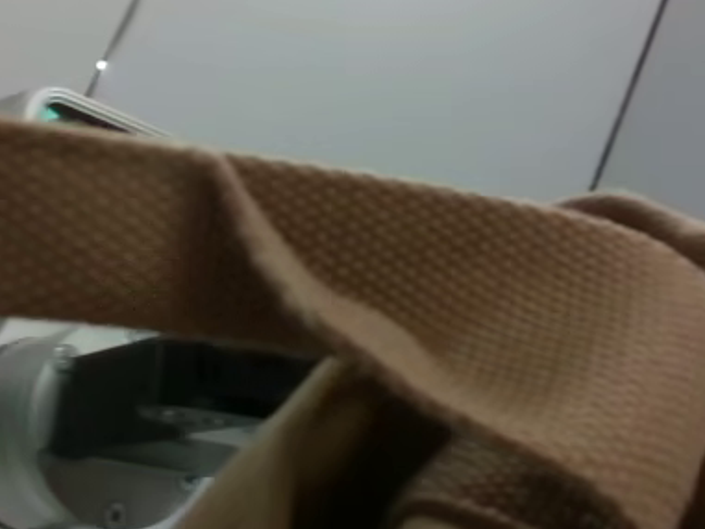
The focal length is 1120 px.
Point x=28, y=61 is at a depth of 78.2 centimetres.
The distance between the lens and point x=459, y=49 is 92.5 centimetres.
Measured in 3D, the distance from point x=537, y=28 to point x=519, y=10 is 2.3 centimetres.
Of point x=519, y=10 and point x=141, y=26, the one sitting further away is point x=519, y=10.
The estimated depth of point x=522, y=17 from the camera is 95.0 centimetres.
The distance from the camera to point x=537, y=28 is 95.6 centimetres.
Point x=467, y=39 is at a depth of 92.7 centimetres.
